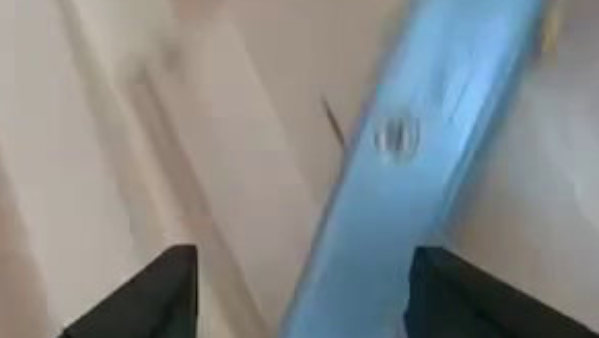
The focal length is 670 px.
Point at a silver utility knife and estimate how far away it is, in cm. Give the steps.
Pixel: (453, 66)
Edge pixels: (373, 92), (484, 142)
Apparent span = sqrt((484 - 373)^2 + (142 - 92)^2) = 122 px
Physical span ≈ 2.6 cm
Distance = focal length * physical span / apparent span = 670 * 2.6 / 122 = 14.3 cm
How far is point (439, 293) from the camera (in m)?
0.089
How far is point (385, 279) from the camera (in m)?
0.146
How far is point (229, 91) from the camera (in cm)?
18.4
